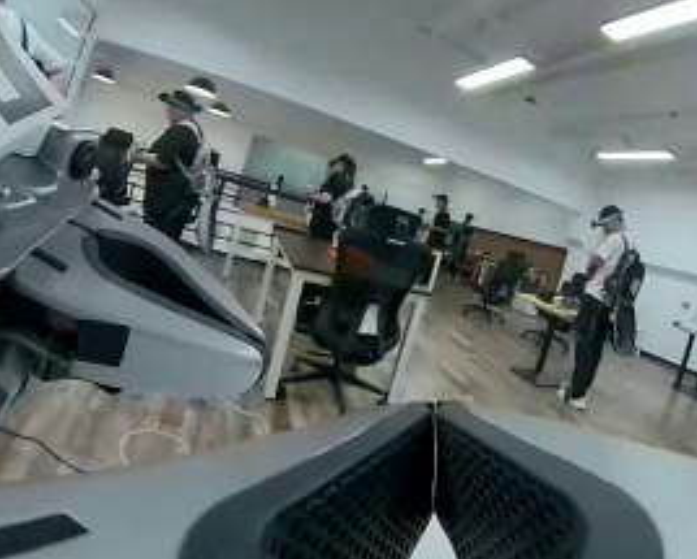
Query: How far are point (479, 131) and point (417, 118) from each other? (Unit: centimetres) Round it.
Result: 96 centimetres
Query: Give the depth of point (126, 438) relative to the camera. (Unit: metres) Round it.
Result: 1.64 metres
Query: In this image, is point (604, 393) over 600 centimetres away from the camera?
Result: no
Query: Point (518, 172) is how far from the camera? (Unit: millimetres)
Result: 5286 millimetres
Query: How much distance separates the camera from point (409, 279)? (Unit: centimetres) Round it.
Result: 218 centimetres
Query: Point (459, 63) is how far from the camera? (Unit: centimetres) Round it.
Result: 479 centimetres
